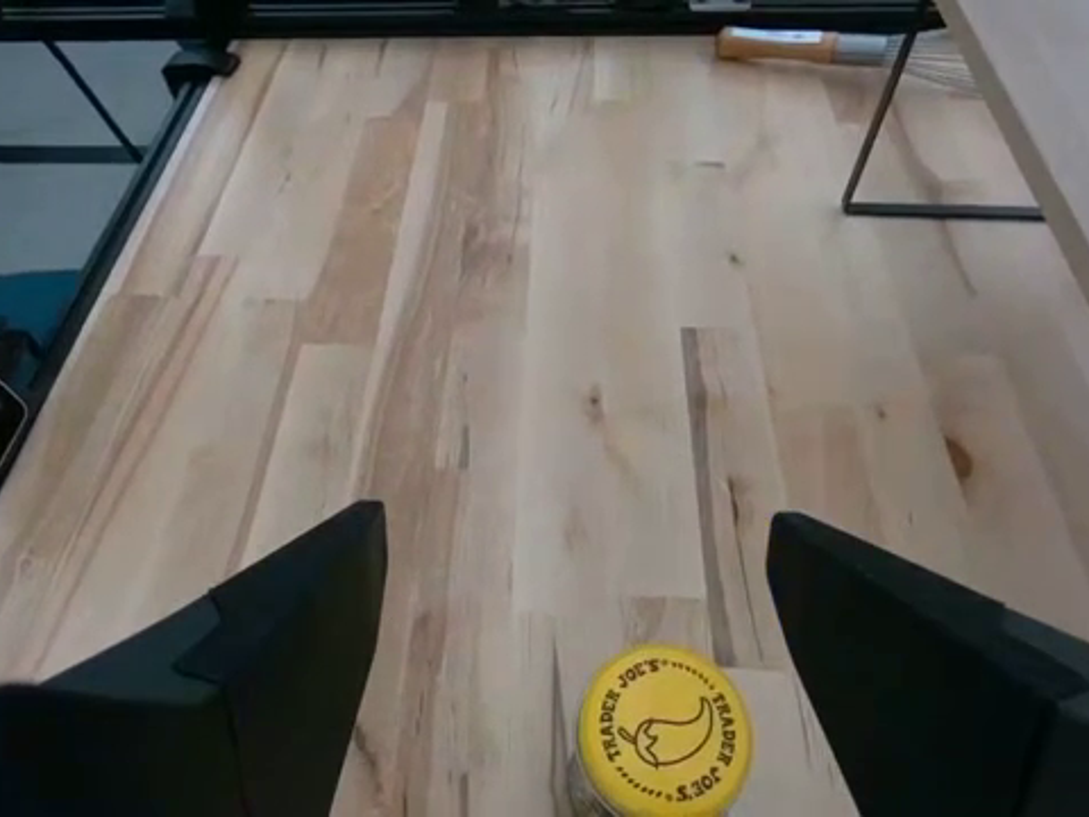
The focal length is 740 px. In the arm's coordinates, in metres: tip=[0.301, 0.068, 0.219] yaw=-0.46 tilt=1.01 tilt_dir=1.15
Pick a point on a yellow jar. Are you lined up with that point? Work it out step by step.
Yellow jar: at (663, 731)
Going straight down, the gripper lands at: (578, 742)
Gap right in the picture ≈ 0.024 m
Gap up in the picture ≈ 0.002 m
Picture right, in the arm's axes = (cos(yaw), sin(yaw)) = (cos(-0.46), sin(-0.46)) = (0.896, -0.444)
Picture up, in the arm's axes = (-sin(yaw), cos(yaw)) = (0.444, 0.896)
Move = gap right * picture right + gap up * picture up = 0.024 * (0.896, -0.444) + 0.002 * (0.444, 0.896) = (0.022, -0.009) m
Target = tip + move = (0.301, 0.068) + (0.022, -0.009) = (0.323, 0.059) m
Distance to move = sqrt(0.022^2 + (-0.009)^2) = 0.024 m
Lined up (within 0.02 m)? 0.024 >= 0.02, so no
